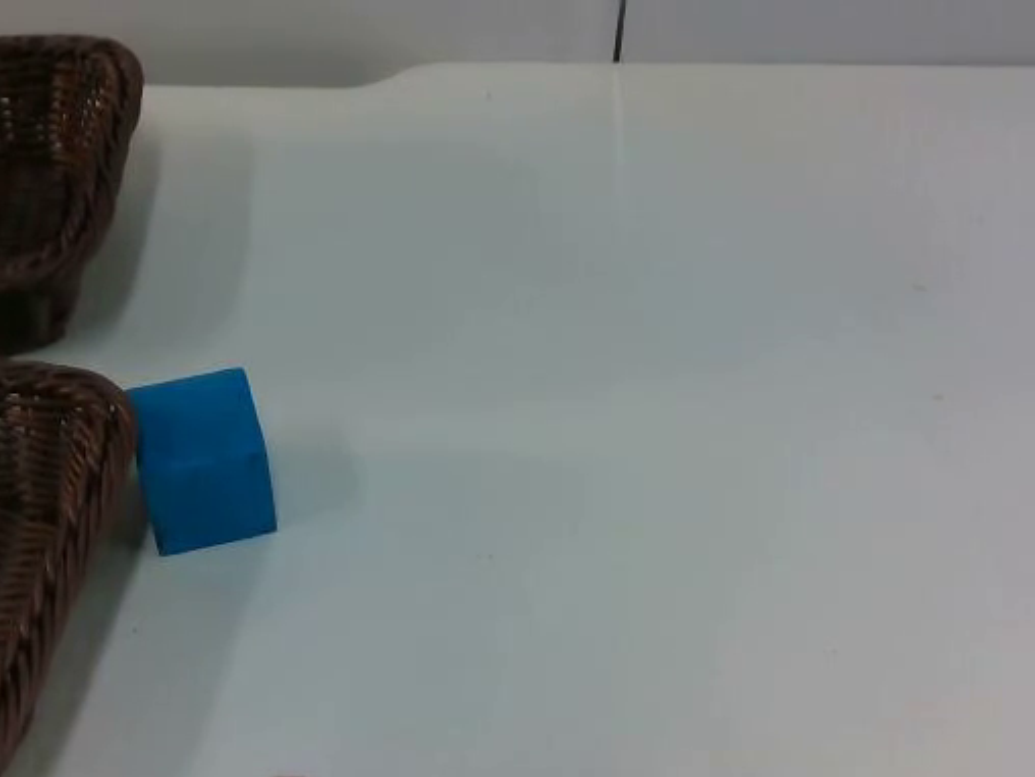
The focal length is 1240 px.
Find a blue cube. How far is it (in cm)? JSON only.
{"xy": [204, 468], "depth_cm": 46.9}
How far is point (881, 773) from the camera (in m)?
0.43
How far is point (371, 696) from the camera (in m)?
0.46
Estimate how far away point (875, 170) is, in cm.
65.3
